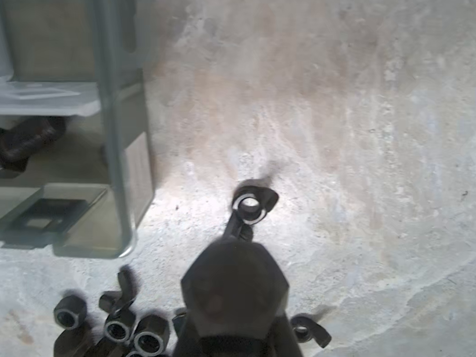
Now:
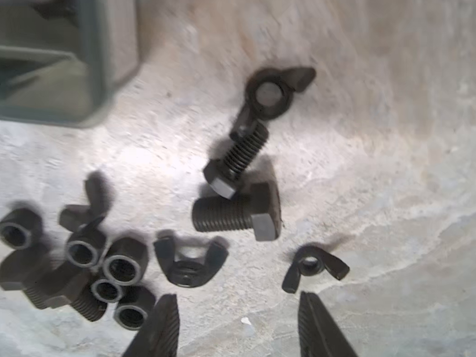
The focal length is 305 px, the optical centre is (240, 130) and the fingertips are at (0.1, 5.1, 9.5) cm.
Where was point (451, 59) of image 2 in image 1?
[385, 171]
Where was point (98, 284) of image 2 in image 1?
[131, 355]
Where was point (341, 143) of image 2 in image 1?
[312, 235]
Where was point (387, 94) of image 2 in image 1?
[341, 198]
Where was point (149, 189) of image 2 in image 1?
[167, 276]
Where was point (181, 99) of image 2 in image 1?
[186, 210]
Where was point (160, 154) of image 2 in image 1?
[173, 250]
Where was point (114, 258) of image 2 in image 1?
[142, 334]
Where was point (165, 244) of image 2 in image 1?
[181, 320]
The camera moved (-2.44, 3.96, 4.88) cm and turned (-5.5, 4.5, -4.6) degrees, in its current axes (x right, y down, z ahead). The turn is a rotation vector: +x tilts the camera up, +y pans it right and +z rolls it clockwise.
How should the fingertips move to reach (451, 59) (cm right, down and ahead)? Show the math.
In image 1: (385, 171)
Lens distortion: small
Without the rotation = (385, 171) rotated by (5.5, -4.5, 4.6) degrees = (353, 151)
Disparity in x = 353 − 451 = -98 px
Pixels from centre = 353 − 240 = 113 px
Depth = (focal length × move right − pixels from centre × move ahead) / disparity = (305 × (-2.44) − 113 × 4.88) / (-98) = (-744.2 − 551.44) / (-98) = -1295.64 / (-98) = 13.2 cm
Right of the camera ≈ 9.1 cm
Down from the camera ≈ -2.9 cm
From the fingertips = (right, down, depth) − fingertips = (9.1, -2.9, 13.2) − (0.1, 5.1, 9.5) = (9.0, -8.0, 3.7) cm
Is that point where the fingertips would close? no
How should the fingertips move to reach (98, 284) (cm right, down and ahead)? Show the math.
In image 1: (131, 355)
Lens distortion: small, but non-square pixels can throw off triangulation
Depth by eye ≈ 18.4 cm
Right of the camera ≈ -8.5 cm
Down from the camera ≈ 8.6 cm
From the fingertips = (right, down, depth) − fingertips = (-8.5, 8.6, 18.4) − (0.1, 5.1, 9.5) = (-8.6, 3.5, 8.9) cm
Is that point where the fingertips would close? no
